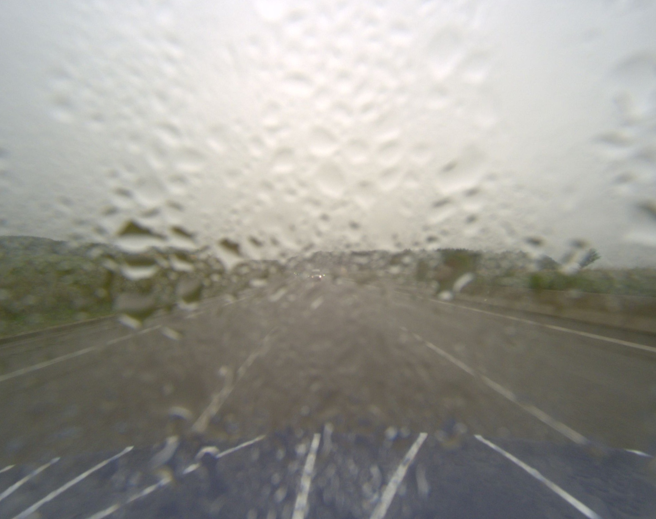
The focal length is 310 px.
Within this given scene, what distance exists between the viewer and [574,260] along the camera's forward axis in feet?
133

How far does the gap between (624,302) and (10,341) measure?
51.9 ft

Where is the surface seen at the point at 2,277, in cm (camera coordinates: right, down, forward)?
(-1415, 78, 1309)

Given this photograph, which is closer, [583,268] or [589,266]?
[589,266]

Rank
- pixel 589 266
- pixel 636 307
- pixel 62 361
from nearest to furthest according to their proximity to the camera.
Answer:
pixel 62 361, pixel 636 307, pixel 589 266

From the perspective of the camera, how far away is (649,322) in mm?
7043

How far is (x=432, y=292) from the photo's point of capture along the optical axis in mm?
19851

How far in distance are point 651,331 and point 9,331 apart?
18263 mm

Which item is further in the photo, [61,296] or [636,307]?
[61,296]

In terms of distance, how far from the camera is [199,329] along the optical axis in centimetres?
978

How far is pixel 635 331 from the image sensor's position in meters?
7.20

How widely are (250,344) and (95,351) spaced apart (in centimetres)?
361

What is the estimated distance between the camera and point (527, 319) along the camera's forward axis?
10352 millimetres

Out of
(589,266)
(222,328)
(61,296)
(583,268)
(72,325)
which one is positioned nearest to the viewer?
(222,328)

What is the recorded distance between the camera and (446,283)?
61.3 feet

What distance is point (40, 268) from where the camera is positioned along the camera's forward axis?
51.4ft

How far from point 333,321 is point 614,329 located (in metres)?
7.24

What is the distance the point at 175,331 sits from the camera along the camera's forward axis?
945 cm

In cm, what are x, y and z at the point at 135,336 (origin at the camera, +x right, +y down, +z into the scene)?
(-567, 227, 892)

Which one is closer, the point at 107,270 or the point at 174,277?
the point at 107,270

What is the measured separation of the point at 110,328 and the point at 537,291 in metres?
14.9

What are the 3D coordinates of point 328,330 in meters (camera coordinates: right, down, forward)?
(-0.03, 2.06, 8.95)

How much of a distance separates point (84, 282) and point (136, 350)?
1284 cm
